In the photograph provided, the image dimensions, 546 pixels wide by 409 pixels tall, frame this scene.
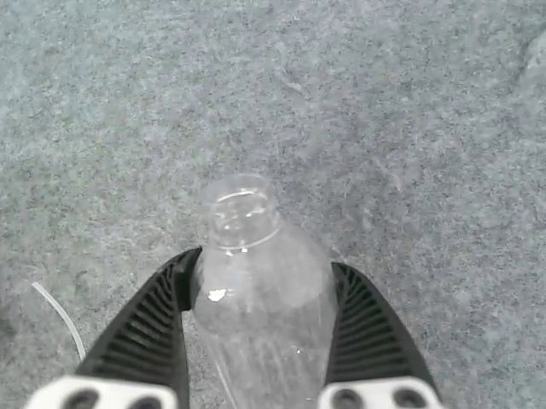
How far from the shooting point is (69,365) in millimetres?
236

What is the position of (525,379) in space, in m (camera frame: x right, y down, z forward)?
(0.136, 0.097, 0.213)

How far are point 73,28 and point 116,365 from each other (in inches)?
13.34

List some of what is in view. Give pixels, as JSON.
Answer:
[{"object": "uncapped bottle", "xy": [257, 294]}]

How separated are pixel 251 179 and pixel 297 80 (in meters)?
0.087

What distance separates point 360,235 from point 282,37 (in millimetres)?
173

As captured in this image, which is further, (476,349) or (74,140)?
(74,140)

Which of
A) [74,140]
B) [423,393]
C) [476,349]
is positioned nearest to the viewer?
[423,393]

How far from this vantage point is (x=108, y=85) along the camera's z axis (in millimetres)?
305

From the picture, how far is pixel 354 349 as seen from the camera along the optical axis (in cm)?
9.1

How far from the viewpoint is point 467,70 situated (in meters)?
0.285

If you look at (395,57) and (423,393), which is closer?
(423,393)

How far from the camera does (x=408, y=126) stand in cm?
27.2

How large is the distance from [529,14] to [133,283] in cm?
35.8

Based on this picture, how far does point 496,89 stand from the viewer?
10.93 inches

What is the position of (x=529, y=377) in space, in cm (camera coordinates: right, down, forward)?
(13.8, 9.6, 21.3)

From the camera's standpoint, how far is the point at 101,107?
0.298m

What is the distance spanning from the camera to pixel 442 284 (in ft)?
0.766
